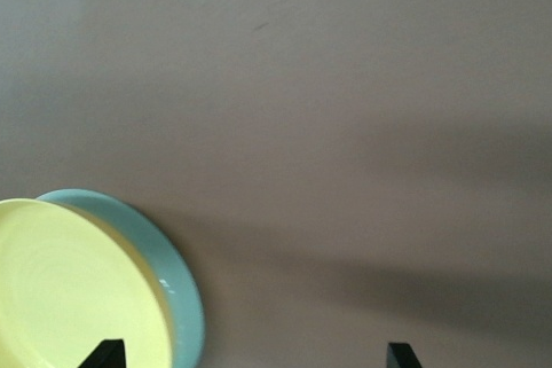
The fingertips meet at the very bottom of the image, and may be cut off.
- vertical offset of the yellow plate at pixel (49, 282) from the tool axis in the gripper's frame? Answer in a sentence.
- Go 2.3 cm down.
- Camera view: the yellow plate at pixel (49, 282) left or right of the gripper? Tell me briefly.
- Left for the yellow plate at pixel (49, 282).
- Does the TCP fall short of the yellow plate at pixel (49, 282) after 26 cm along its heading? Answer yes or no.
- No.
